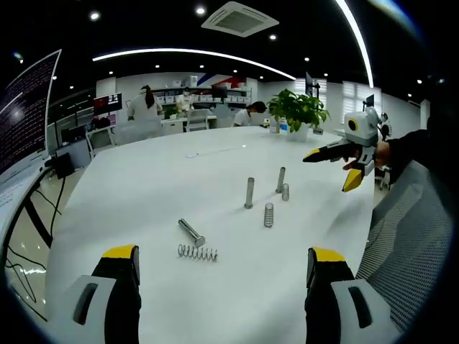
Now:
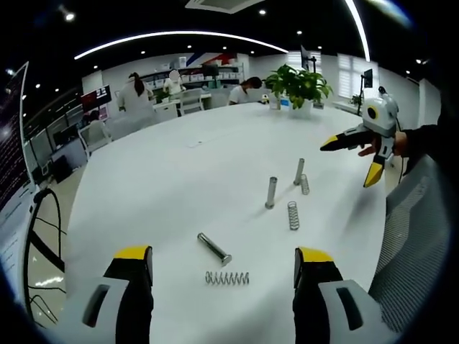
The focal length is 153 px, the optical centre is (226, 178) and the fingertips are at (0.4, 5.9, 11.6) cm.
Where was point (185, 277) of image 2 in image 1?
[160, 251]
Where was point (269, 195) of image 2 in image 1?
[247, 195]
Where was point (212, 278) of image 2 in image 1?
[184, 252]
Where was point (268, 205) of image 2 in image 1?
[247, 205]
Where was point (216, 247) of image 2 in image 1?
[192, 229]
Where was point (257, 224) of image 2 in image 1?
[234, 219]
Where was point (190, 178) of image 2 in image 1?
[183, 182]
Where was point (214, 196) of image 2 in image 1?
[200, 196]
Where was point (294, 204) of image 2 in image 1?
[271, 206]
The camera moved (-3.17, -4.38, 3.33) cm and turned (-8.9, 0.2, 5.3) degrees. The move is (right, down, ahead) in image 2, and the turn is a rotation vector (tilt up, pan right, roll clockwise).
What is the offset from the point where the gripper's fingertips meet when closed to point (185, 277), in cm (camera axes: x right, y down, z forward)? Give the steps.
In image 1: (160, 251)
Lens distortion: too large to triangulate
Depth by eye ≈ 16.2 cm
Right of the camera ≈ -5.4 cm
Down from the camera ≈ 12.8 cm
From the fingertips = (right, down, depth) - fingertips = (-5.4, 12.8, 16.2) - (0.4, 5.9, 11.6) = (-5.8, 6.9, 4.6) cm
Would closing now pinch that exact spot? no
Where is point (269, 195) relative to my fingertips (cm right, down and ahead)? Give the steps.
In image 1: (247, 195)
Lens distortion: small
Without the rotation = (247, 195) rotated by (8.9, -0.2, -5.3) degrees = (247, 169)
Shift in y = 169 - 195 = -26 px
Pixels from centre = 169 - 178 = -9 px
Depth = (focal length × move down - pixels from centre × move ahead) / shift = (153 × (-4.38) - (-9) × 3.33) / (-26) = (-670.14 - (-29.97)) / (-26) = -640.17 / (-26) = 24.6 cm
Right of the camera ≈ 7.1 cm
Down from the camera ≈ 2.8 cm
From the fingertips = (right, down, depth) - fingertips = (7.1, 2.8, 24.6) - (0.4, 5.9, 11.6) = (6.7, -3.1, 13.0) cm
Would closing now pinch that exact spot? no
